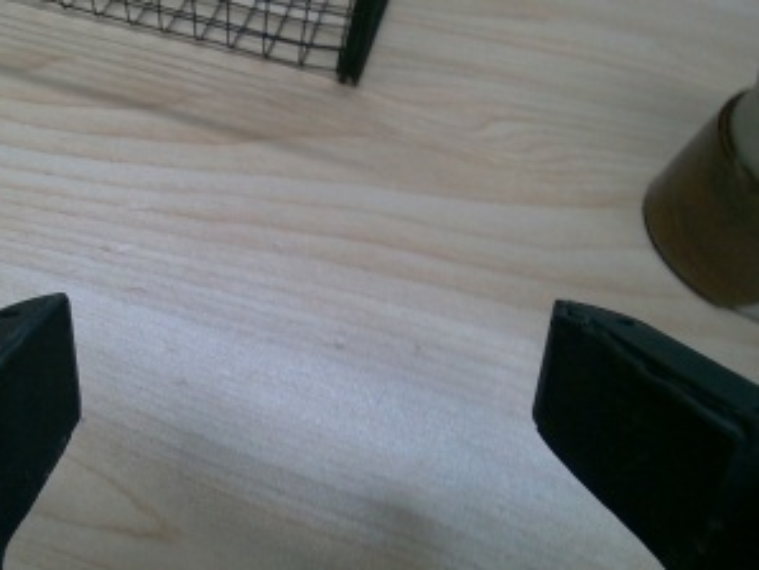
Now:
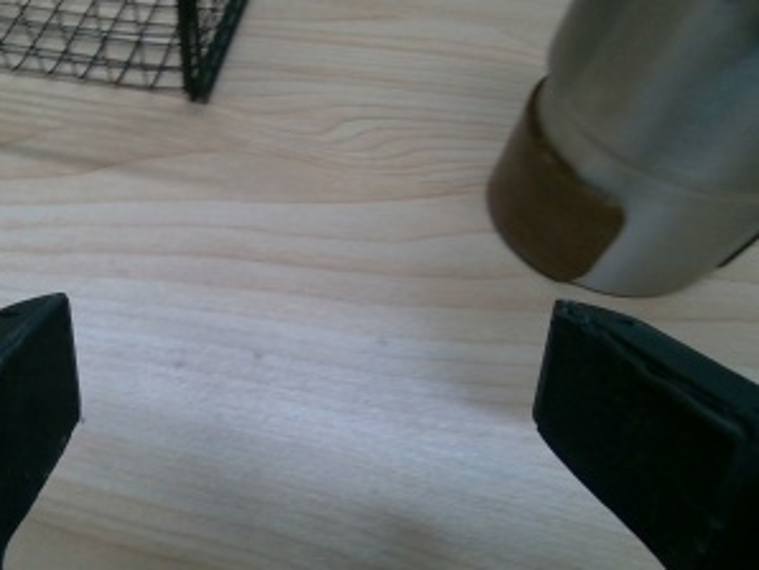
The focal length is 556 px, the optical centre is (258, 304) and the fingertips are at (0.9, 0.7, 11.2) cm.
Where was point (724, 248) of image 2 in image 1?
out of view
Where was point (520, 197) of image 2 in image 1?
[694, 216]
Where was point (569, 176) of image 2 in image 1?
out of view
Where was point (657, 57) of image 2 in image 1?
out of view
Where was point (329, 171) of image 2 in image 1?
[482, 169]
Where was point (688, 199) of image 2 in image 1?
out of view
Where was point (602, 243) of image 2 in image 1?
out of view
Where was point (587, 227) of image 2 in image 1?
out of view
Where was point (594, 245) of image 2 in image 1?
out of view
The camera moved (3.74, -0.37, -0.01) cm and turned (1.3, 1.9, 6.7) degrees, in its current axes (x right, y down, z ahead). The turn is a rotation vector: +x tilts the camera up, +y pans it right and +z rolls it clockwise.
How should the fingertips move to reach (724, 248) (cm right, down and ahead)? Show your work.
Same point in image 1: out of view, so can't triangulate
Depth by eye ≈ 13.8 cm
Right of the camera = (x - centre x) * depth / focal length = (724 - 258) * 13.8 / 556 = 11.6 cm
Down from the camera = (y - centre y) * depth / focal length = (248 - 304) * 13.8 / 556 = -1.4 cm
From the fingertips = (right, down, depth) - fingertips = (11.6, -1.4, 13.8) - (0.9, 0.7, 11.2) = (10.7, -2.1, 2.6) cm
Between the fingers? no
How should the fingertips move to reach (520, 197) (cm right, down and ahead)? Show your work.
Same point in image 1: (694, 216)
Lens distortion: small
Without the rotation = (694, 216) rotated by (-1.3, -1.9, -6.7) degrees = (651, 183)
Shift in x = 651 - 520 = 131 px
Pixels from centre = 651 - 258 = 393 px
Depth = (focal length * move right - pixels from centre * move ahead) / shift = (556 * 3.74 - 393 * (-0.01)) / 131 = (2079.44 - (-3.93)) / 131 = 2083.37 / 131 = 15.9 cm
Right of the camera = (x - centre x) * depth / focal length = (520 - 258) * 15.9 / 556 = 7.5 cm
Down from the camera = (y - centre y) * depth / focal length = (197 - 304) * 15.9 / 556 = -3.1 cm
From the fingertips = (right, down, depth) - fingertips = (7.5, -3.1, 15.9) - (0.9, 0.7, 11.2) = (6.6, -3.8, 4.7) cm
Between the fingers? no
